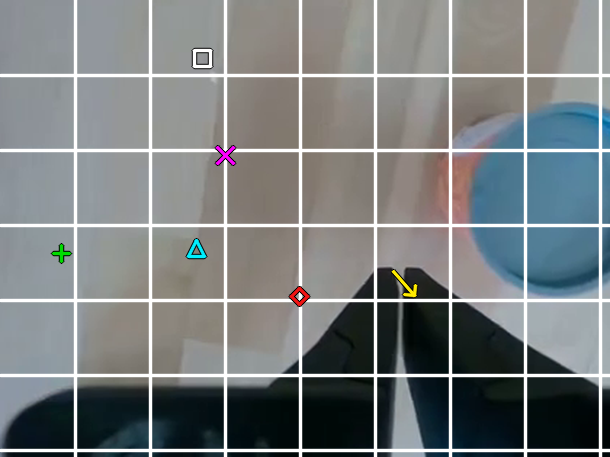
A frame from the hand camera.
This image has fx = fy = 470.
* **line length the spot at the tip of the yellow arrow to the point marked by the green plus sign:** 0.186 metres.
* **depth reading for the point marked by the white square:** 0.199 metres.
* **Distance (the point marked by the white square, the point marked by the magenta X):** 0.041 metres.
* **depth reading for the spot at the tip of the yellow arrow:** 0.087 metres.
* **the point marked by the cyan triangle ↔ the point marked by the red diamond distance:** 0.051 metres.
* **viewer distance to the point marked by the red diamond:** 0.216 metres.
